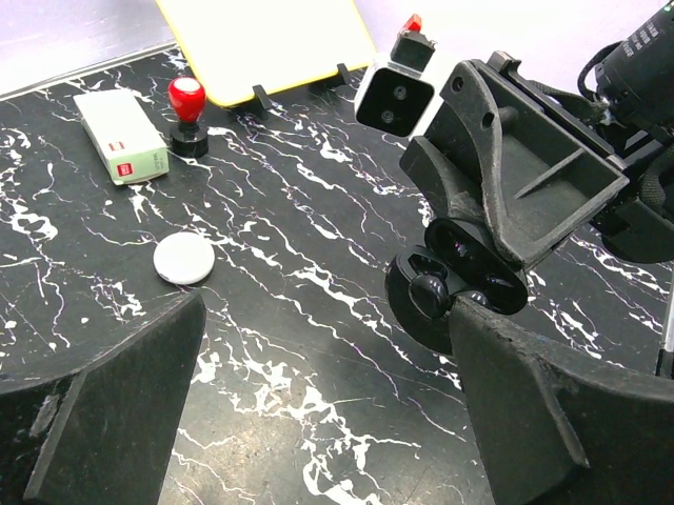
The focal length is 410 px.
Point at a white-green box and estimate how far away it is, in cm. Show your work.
Location: (121, 135)
Endpoints: (94, 148), (148, 119)
Span in pixels = sqrt((148 - 94)**2 + (148 - 119)**2) = 61 px
True span ~ 6.0 cm
Distance from the camera = focal length * true span / span in pixels = 410 * 6.0 / 61 = 40.3 cm
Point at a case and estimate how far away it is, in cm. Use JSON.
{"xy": [479, 276], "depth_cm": 16.1}
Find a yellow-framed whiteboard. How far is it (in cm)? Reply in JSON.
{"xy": [263, 42], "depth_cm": 52.0}
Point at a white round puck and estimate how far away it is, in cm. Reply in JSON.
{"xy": [183, 258], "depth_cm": 34.9}
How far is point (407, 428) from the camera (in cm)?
31.6
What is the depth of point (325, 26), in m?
0.582
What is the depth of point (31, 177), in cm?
38.7
